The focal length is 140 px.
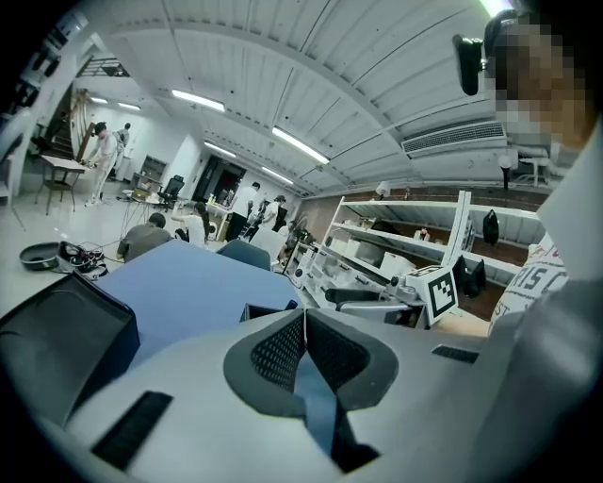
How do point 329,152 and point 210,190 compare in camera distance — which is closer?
point 329,152

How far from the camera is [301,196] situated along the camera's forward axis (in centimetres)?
527.1

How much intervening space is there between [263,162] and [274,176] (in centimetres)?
62.7

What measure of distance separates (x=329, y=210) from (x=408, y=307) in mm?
4389

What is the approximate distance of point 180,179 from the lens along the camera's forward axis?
329.0 cm

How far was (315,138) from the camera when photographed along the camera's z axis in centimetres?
247.5

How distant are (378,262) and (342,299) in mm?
1620

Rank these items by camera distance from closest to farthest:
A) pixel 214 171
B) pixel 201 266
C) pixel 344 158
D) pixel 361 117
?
pixel 201 266 → pixel 361 117 → pixel 344 158 → pixel 214 171

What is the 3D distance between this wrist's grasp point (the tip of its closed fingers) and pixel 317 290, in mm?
2122

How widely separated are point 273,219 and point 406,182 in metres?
2.45

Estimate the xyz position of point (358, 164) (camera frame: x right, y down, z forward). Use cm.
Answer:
(122.9, -163.4, 274.2)

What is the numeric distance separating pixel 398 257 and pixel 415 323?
1420mm

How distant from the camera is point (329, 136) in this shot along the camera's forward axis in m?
2.25

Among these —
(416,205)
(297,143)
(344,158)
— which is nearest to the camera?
(416,205)

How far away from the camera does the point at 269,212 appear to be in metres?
2.61

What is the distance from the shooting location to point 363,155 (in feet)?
7.74

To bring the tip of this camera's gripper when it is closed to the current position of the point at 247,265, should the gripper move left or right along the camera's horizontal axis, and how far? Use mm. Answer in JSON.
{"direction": "left", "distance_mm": 291}

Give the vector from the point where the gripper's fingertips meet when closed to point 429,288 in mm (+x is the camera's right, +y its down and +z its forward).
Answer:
(142, 3, 19)

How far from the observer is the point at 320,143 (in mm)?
2593

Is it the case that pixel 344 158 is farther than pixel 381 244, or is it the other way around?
pixel 344 158

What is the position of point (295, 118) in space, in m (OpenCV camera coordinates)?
(-0.111, -2.185, 2.090)

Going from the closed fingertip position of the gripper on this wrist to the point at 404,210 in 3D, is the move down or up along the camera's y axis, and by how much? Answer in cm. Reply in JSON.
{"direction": "up", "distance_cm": 42.0}

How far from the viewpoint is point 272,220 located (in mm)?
2698

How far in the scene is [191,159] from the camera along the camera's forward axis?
12.169ft

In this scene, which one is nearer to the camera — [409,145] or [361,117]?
[409,145]

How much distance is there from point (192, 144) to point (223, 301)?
5385mm

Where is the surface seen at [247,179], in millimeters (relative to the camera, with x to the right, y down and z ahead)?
(-1908, -2128, 4604)
